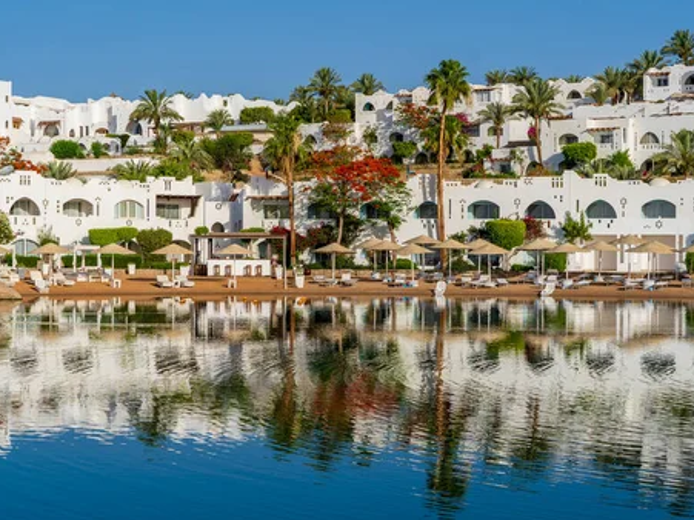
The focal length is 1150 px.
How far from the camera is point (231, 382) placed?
23.7 m

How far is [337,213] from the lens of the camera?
62.3 m

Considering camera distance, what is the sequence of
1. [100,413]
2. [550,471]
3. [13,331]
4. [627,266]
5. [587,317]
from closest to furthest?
1. [550,471]
2. [100,413]
3. [13,331]
4. [587,317]
5. [627,266]

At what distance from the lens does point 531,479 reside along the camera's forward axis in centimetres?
1555

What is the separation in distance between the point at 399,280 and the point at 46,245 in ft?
55.1

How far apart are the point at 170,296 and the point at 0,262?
43.7ft

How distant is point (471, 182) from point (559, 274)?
357 inches

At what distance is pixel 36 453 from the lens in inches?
662

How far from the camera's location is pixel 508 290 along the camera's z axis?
5083 cm

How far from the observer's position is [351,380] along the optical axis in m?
24.1

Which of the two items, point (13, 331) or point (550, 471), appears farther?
point (13, 331)

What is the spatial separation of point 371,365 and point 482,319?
13.0m

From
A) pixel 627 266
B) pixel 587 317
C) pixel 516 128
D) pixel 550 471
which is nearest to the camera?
pixel 550 471

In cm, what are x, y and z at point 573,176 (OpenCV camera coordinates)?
(1182, -438, 6066)

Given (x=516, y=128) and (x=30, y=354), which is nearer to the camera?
(x=30, y=354)

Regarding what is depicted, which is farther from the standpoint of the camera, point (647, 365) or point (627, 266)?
point (627, 266)

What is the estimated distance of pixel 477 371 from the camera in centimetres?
2570

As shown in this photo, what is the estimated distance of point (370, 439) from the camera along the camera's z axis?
18.0 metres

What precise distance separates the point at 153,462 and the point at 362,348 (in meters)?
14.0

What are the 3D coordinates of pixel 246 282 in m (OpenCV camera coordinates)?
(-4.69, 1.05, 53.80)

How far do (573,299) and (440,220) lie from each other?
12335 millimetres

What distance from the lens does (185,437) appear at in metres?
18.0

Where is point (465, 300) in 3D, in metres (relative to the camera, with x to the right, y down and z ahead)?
(4.91, 1.69, 47.87)
